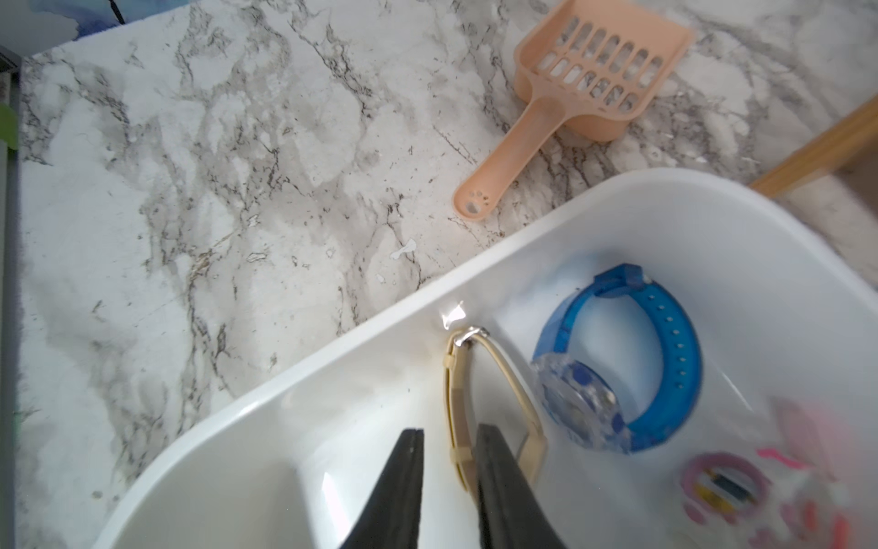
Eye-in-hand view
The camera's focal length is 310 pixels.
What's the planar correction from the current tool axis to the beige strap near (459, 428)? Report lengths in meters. right: 0.008 m and down: 0.029 m
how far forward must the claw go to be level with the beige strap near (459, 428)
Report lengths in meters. about 0.029 m
